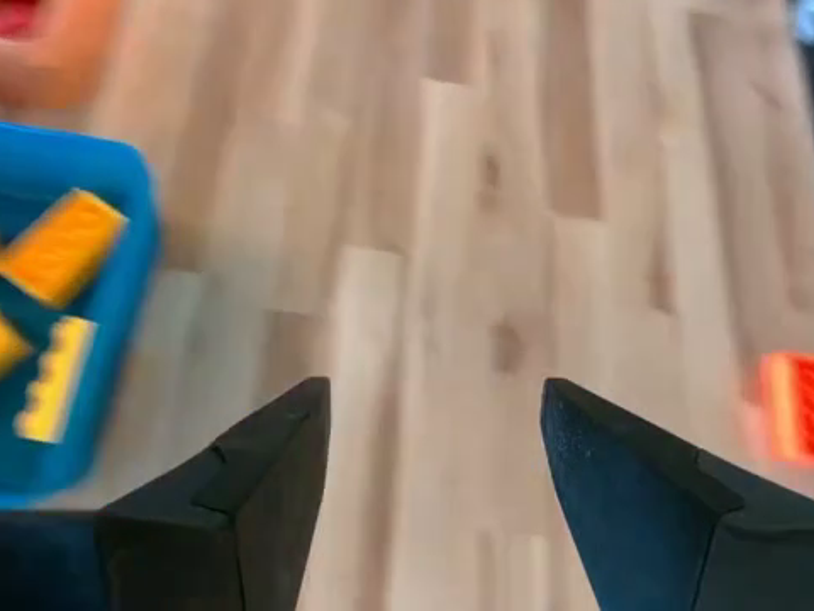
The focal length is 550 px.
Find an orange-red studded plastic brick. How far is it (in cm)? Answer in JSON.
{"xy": [801, 375], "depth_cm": 34.1}
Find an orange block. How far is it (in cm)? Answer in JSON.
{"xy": [50, 262], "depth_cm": 30.7}
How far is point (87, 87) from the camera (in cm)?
37.3
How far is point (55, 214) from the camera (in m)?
0.313
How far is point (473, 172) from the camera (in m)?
0.384
